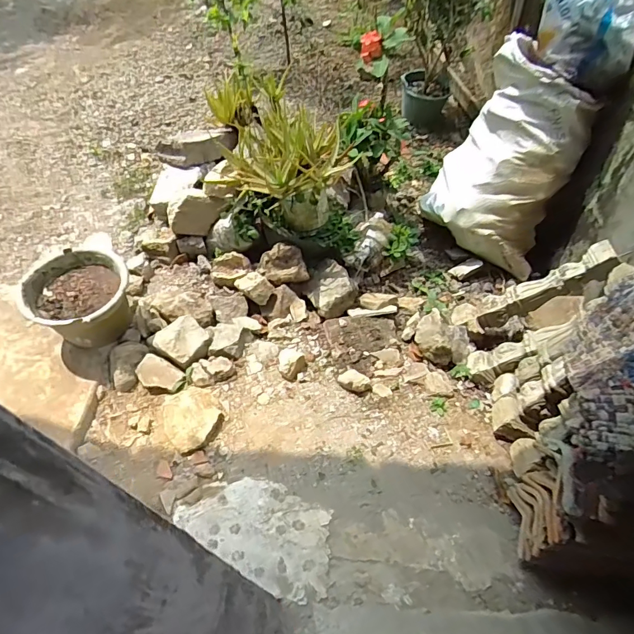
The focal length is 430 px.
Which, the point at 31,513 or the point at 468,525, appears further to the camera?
the point at 468,525

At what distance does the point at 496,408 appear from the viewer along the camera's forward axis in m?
1.251

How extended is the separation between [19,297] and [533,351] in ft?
4.914

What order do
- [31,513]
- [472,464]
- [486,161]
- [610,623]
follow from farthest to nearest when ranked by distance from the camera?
[486,161] → [472,464] → [610,623] → [31,513]

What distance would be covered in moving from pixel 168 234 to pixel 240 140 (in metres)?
0.463

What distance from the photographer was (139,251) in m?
1.745

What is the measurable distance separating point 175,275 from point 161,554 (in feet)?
4.735

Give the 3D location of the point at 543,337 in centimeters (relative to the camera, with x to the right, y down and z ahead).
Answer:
(63.2, 5.9, 119.4)

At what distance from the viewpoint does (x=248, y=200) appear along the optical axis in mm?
1547

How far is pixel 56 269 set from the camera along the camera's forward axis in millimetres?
1347

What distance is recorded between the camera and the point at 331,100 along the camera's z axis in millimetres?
2521

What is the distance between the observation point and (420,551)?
3.356ft

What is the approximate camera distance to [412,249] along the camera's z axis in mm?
1828

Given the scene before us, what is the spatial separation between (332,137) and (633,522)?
4.240ft

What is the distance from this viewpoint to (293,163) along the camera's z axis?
53.91 inches

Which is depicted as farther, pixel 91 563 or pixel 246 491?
pixel 246 491

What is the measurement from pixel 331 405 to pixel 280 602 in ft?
1.720

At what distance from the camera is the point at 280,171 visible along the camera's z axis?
1.372 m

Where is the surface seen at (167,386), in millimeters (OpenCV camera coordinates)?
(-464, 216, 1327)

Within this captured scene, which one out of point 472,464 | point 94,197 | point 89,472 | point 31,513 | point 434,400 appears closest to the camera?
point 31,513

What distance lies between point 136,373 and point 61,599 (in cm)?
121.7

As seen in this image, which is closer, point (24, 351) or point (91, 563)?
point (91, 563)

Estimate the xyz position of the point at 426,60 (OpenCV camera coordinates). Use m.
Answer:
(0.596, -1.397, 2.330)
